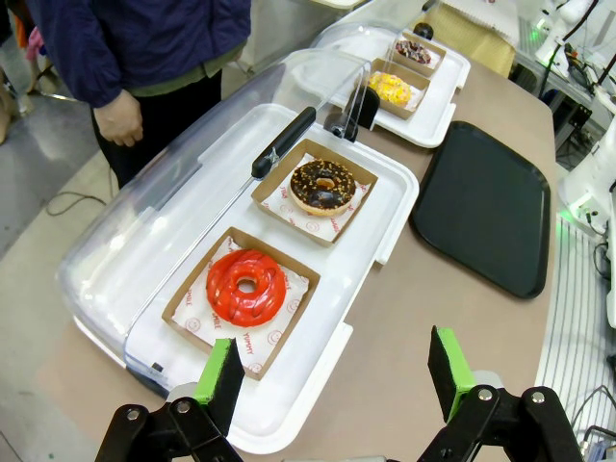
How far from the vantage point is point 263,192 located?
47.5 centimetres

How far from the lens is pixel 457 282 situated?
0.472 m

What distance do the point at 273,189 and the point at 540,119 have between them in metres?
0.784

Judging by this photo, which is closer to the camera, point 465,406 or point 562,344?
point 465,406

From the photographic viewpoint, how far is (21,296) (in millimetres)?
1229

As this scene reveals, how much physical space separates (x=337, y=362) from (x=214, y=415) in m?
0.321

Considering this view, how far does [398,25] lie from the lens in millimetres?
525

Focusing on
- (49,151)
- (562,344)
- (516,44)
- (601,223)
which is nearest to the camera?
(562,344)

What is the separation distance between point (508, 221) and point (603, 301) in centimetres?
44.9

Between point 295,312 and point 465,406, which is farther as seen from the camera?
point 295,312

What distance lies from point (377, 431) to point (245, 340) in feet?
0.618

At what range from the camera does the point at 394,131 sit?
0.586 meters

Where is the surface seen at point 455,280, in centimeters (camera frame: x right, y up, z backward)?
(21.5, -6.4, -47.4)

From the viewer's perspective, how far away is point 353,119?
1.686 feet

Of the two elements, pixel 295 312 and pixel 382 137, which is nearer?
pixel 295 312

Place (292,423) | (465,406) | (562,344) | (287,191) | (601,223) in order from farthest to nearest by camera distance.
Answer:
(601,223) → (562,344) → (287,191) → (292,423) → (465,406)

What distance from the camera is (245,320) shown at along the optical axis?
0.369 metres

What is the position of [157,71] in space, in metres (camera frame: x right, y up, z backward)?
(-0.285, 0.312, -0.569)

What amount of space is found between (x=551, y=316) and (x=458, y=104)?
1.681 ft

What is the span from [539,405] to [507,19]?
223.3 cm

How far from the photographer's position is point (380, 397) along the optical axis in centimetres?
37.8

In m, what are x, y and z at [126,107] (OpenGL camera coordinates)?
(-0.328, 0.233, -0.544)

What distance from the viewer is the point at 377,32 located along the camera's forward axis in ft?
1.718
